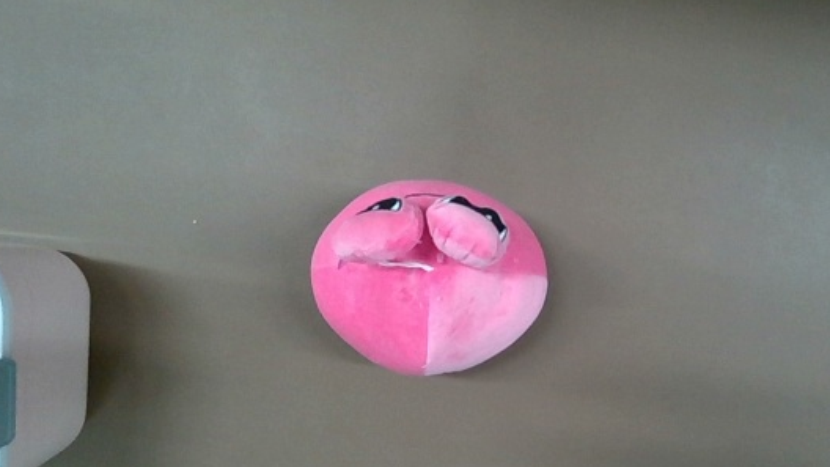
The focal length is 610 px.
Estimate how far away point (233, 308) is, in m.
0.564
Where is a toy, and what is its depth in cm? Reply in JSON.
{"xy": [426, 271], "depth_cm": 42.0}
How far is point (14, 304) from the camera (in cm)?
43.0
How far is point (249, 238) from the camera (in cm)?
55.8
